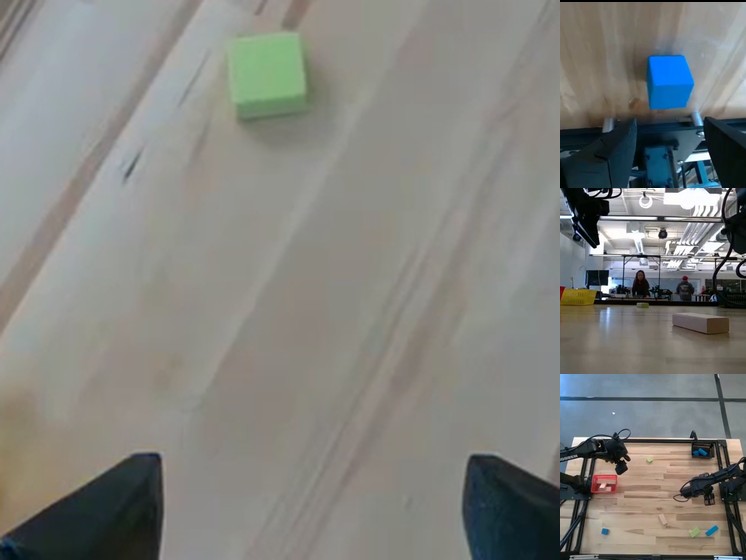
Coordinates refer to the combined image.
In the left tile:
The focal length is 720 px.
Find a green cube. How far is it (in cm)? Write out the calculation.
Pixel: (266, 74)
Edge pixels: (226, 80), (308, 71)
Size in the image = √((308 − 226)² + (80 − 71)²) = 82 px
Actual size ≈ 3.4 cm
Depth = focal length × actual size ÷ size in the image = 720 × 3.4 ÷ 82 = 29.9 cm
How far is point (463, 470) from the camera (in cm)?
28.7
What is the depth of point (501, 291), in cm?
29.6
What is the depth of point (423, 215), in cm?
30.2
